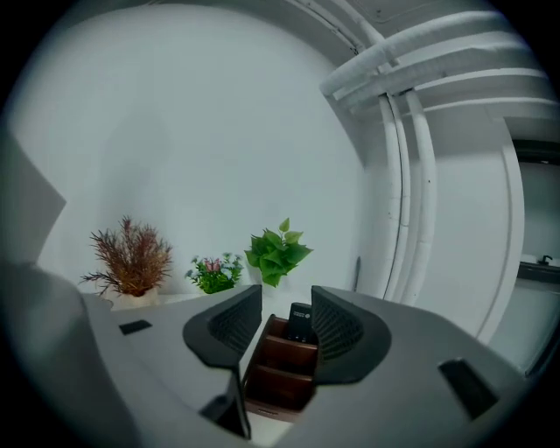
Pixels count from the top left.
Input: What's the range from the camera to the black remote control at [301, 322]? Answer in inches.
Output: 7.5 in
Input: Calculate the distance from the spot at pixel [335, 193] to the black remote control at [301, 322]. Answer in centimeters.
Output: 75.0 cm
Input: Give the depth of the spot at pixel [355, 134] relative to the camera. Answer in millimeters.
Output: 893 mm
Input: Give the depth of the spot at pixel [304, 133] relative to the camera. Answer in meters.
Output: 0.635 m
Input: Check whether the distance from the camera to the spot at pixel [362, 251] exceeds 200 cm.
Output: no
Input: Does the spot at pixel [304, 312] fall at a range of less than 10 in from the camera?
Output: yes
